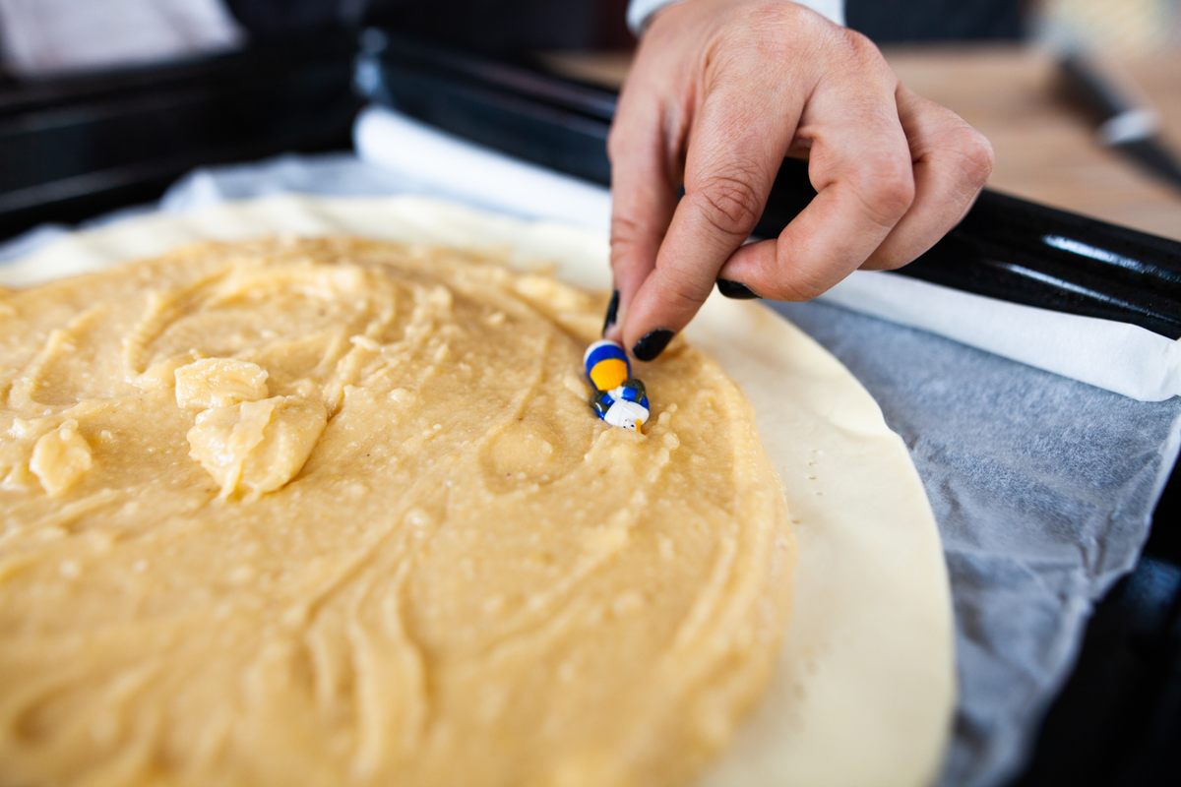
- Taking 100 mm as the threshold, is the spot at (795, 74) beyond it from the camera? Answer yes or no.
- Yes.
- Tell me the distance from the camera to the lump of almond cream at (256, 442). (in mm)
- About 222 mm.
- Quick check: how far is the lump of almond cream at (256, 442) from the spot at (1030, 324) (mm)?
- About 213 mm.
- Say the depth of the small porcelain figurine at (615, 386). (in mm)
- About 249 mm.
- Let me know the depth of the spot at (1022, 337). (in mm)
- About 273 mm.
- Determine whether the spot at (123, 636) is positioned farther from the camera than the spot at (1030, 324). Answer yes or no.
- No.
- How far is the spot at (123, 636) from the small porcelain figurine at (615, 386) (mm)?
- About 127 mm.
